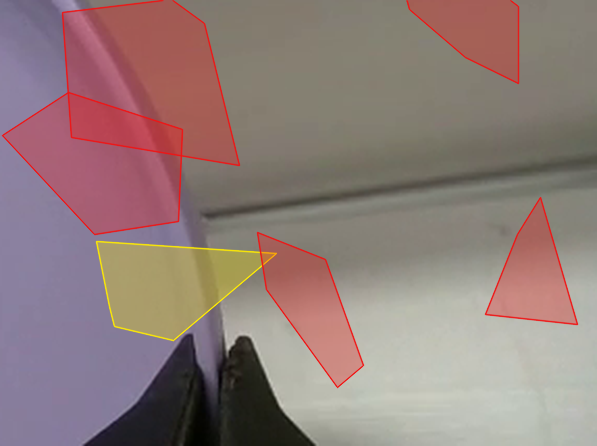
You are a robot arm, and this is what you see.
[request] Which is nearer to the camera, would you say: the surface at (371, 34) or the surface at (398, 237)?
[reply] surface at (371, 34)
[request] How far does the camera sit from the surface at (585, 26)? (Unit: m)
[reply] 0.37
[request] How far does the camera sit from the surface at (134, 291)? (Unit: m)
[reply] 0.16
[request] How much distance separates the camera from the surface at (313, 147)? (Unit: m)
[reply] 0.46
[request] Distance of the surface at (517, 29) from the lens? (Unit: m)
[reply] 0.37
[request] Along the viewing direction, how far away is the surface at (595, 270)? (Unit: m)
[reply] 0.47
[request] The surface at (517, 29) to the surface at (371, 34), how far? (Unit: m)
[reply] 0.06
